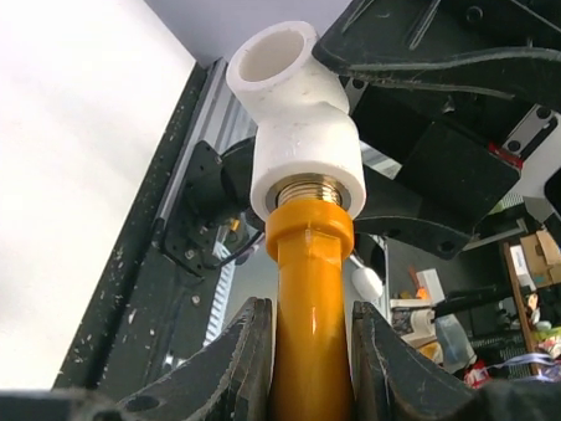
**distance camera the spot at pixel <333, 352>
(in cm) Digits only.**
11.8

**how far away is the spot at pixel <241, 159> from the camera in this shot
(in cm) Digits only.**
55.4

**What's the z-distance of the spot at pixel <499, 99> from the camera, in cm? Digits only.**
22.2

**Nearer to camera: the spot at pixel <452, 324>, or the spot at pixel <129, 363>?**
spot at pixel <129, 363>

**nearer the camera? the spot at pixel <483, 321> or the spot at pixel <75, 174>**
spot at pixel <75, 174>

